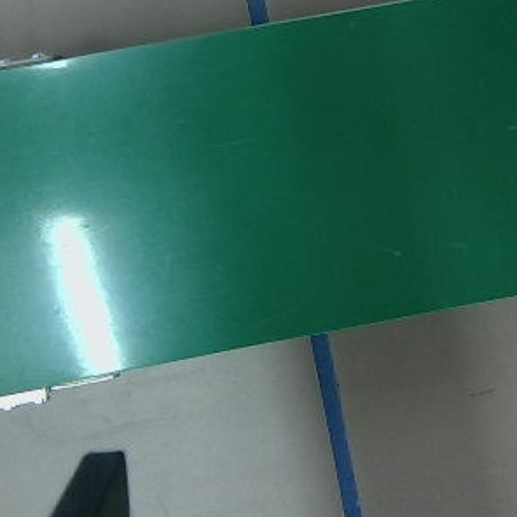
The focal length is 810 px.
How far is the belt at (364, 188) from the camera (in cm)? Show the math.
Actual span ≈ 14.8 cm
Opposite edges: (336, 15), (386, 320)
Apparent span = √((386 - 336)² + (320 - 15)²) = 309 px
Distance = focal length × actual span / apparent span = 810 × 14.8 / 309 = 38.8 cm
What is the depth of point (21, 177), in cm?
37.5
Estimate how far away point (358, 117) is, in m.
0.383
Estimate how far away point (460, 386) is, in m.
0.469
